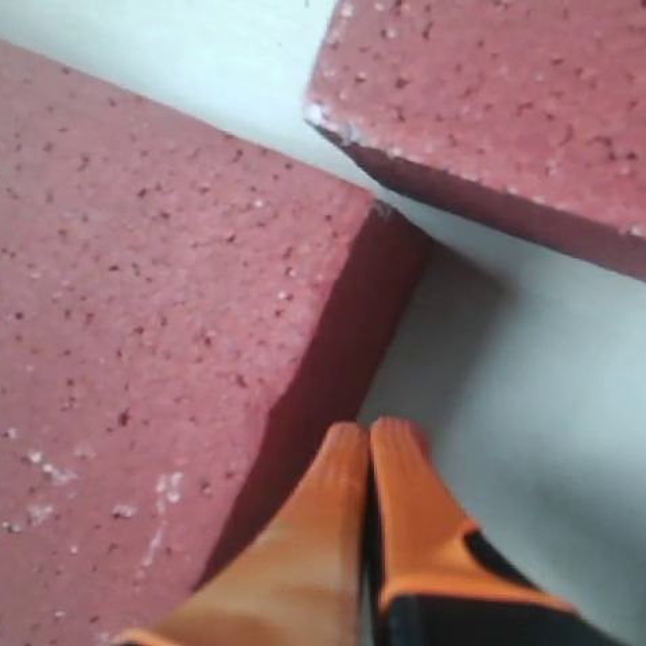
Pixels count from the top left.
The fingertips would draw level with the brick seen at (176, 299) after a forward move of 1.4 centimetres.
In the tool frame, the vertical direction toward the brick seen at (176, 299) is up.
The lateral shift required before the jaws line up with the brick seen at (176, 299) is 3.6 centimetres left.
